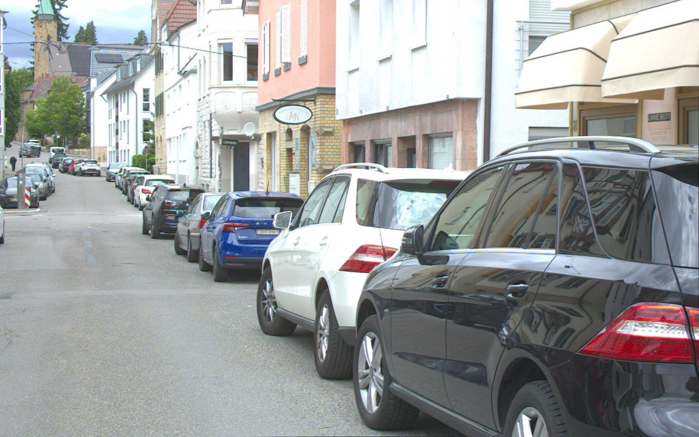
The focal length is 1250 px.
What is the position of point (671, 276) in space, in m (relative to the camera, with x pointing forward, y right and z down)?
(4.54, 1.18, 0.23)

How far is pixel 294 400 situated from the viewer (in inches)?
362

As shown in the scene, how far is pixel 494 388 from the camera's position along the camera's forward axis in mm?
5701

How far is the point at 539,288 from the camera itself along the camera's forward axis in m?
5.25

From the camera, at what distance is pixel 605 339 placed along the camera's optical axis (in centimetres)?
443

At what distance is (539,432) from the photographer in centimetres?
525

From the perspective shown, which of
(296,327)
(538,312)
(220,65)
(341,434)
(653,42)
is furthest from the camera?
(220,65)

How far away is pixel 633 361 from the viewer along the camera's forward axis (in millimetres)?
4491

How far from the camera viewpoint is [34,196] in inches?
2047

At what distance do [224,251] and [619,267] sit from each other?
1571cm

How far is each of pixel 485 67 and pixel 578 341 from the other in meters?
15.0

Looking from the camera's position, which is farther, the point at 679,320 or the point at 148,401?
the point at 148,401

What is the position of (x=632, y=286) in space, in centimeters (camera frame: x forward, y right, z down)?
(451, 103, 26)

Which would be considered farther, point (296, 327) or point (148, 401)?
point (296, 327)

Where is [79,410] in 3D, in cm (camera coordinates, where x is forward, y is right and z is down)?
(867, -186, 136)

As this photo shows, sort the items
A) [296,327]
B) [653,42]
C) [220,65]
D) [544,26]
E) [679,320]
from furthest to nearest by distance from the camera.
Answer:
[220,65]
[544,26]
[296,327]
[653,42]
[679,320]

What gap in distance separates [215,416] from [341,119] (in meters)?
23.0

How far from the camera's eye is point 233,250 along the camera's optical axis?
19.5m

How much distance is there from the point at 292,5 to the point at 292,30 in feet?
5.74

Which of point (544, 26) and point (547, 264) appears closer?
point (547, 264)

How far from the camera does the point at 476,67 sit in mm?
19413

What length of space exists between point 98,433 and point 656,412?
174 inches

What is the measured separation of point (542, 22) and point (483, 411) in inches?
568
